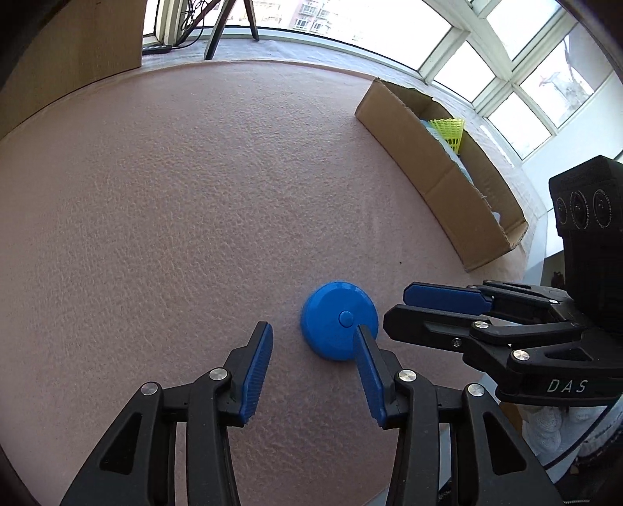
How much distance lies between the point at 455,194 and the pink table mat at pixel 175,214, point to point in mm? Estimated: 254 mm.
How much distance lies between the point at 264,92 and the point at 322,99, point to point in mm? Estimated: 81 mm.
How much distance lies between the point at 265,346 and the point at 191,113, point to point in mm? Estimated: 233 mm.
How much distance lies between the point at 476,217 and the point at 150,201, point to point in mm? Estimated: 287 mm.
